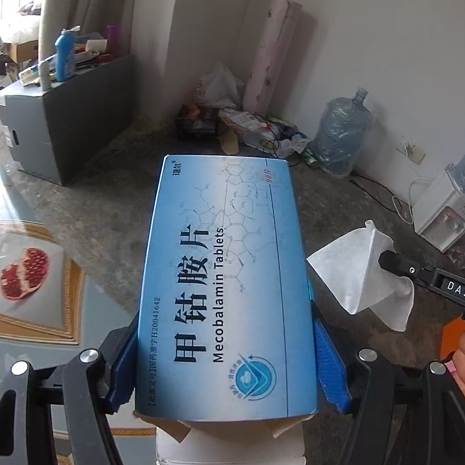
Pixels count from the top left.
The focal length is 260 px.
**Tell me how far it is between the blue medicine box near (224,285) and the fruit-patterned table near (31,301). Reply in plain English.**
Just about 19.1 centimetres.

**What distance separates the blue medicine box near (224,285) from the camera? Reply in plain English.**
The depth is 10.1 centimetres.

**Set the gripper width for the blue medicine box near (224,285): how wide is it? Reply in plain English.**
Just about 6.7 centimetres.

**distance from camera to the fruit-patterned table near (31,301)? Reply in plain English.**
The camera is 17.3 centimetres from the fruit-patterned table near (31,301).

